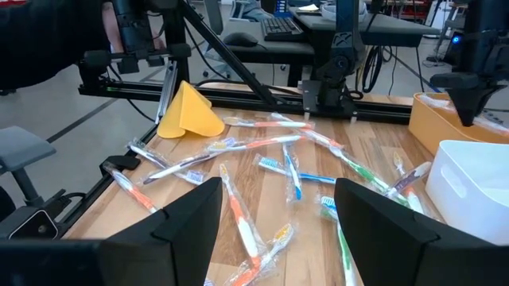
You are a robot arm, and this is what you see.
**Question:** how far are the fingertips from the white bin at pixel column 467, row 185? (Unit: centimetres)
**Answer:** 32.4 centimetres.

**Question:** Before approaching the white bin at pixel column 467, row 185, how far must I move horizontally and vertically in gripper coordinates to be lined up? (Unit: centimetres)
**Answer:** Right 24.9 centimetres, down 10.1 centimetres.

